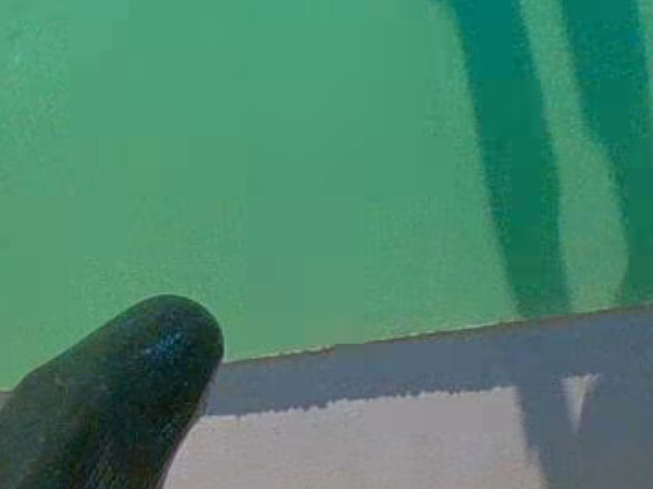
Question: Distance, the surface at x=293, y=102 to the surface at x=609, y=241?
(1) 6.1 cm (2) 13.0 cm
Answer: 2

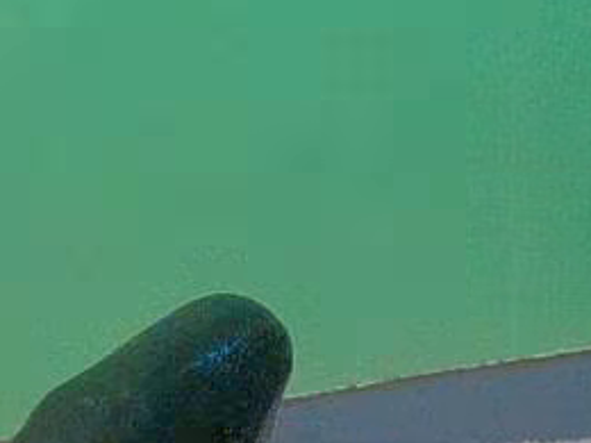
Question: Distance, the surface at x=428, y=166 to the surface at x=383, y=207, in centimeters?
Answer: 1.6 cm

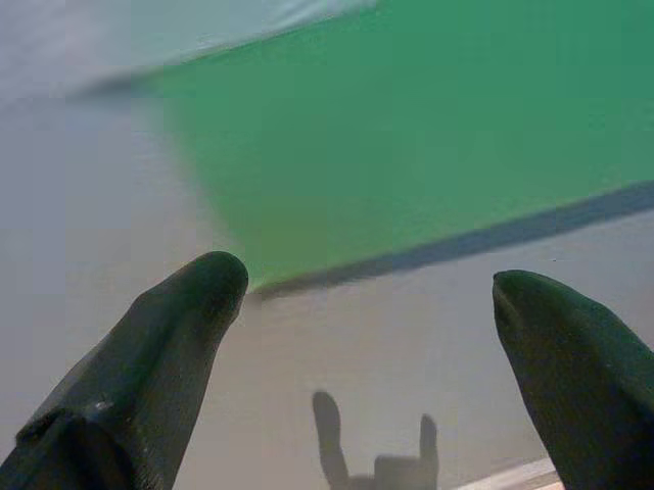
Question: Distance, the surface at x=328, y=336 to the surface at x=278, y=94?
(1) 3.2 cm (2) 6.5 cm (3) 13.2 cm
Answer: 3

